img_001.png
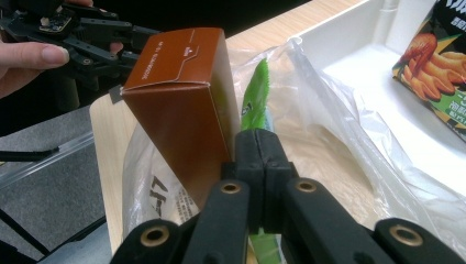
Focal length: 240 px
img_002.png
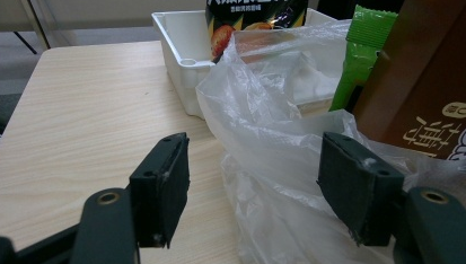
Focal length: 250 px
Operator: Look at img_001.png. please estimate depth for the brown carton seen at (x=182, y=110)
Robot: Approximately 12.6 cm.
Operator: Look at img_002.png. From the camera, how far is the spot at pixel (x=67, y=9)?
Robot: Maybe 127.8 cm.
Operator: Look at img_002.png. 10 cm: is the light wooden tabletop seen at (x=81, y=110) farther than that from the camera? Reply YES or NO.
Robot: YES
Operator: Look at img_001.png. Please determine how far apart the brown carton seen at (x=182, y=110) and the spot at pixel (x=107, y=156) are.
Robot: Estimated: 28.2 cm.
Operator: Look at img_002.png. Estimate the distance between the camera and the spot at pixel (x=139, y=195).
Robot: Roughly 6.8 cm.
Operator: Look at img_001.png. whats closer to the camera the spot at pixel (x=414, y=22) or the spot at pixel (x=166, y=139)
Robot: Closer: the spot at pixel (x=166, y=139)
